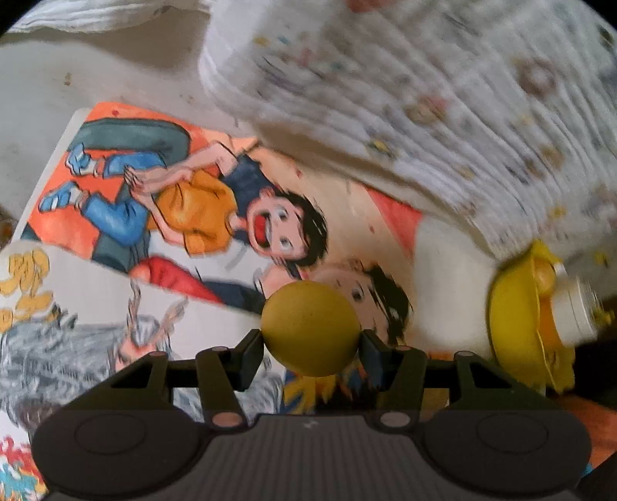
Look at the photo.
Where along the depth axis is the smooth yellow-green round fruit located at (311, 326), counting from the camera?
5.6 inches
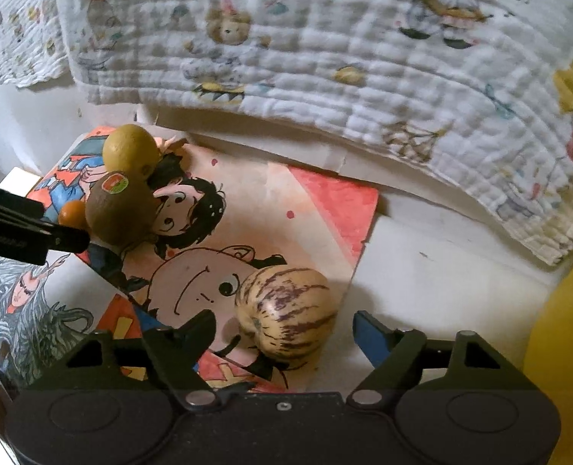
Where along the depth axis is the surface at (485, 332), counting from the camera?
6.2 inches
